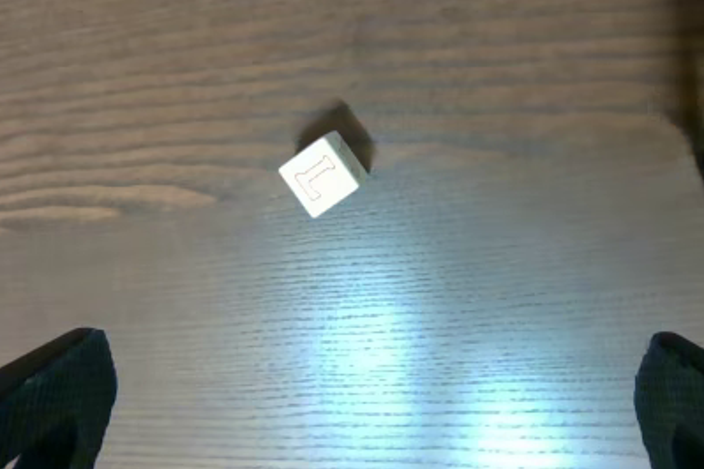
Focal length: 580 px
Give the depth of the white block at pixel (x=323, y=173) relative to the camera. Close to 27.9 cm.
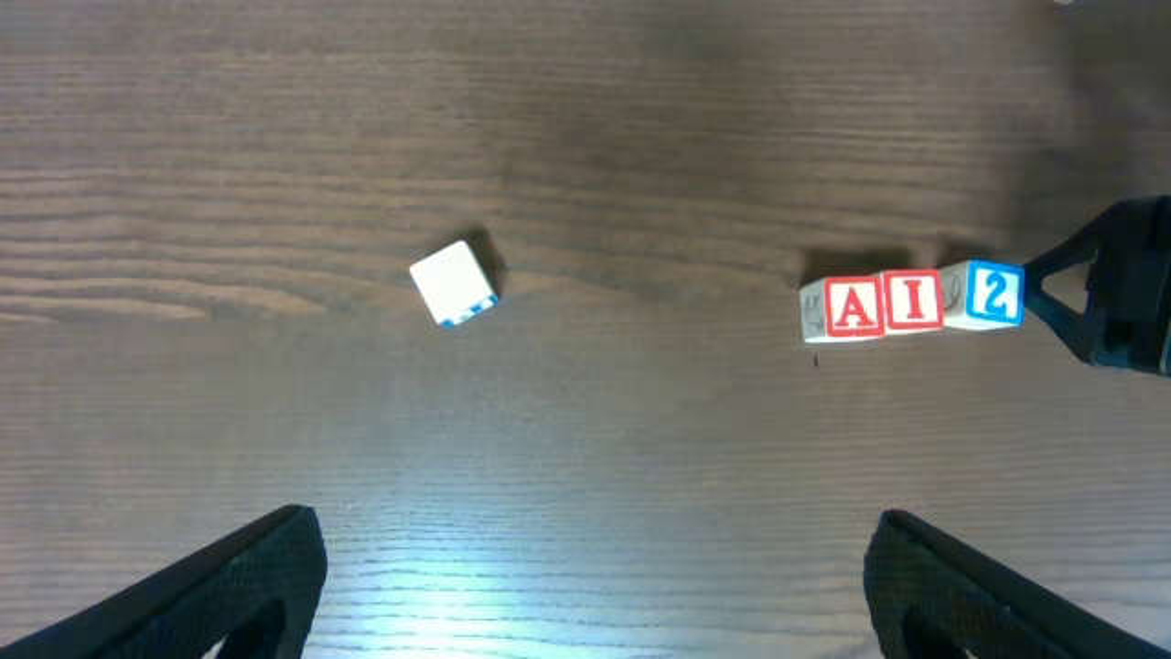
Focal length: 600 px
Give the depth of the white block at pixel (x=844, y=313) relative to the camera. Close to 28.9 cm.
